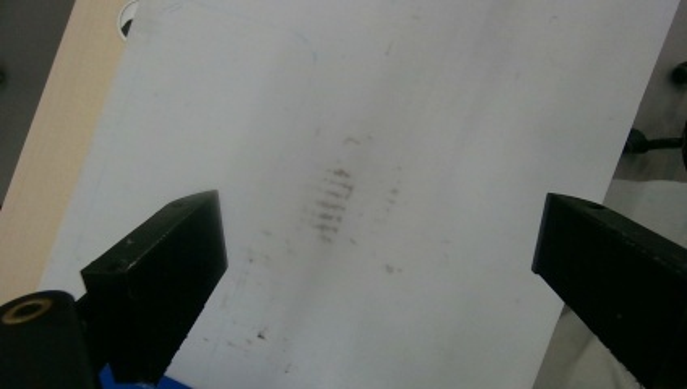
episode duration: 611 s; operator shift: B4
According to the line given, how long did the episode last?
611 s
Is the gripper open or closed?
Open
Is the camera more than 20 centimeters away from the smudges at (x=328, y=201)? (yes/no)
Yes.
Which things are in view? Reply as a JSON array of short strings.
["white board or sheet", "dark smudges", "black gripper fingers", "light wood surface", "blue object"]
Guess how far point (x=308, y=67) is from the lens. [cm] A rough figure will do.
About 35 centimeters.
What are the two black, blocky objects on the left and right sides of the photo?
Gripper fingers
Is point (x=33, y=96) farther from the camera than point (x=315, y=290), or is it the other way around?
Point (x=33, y=96).
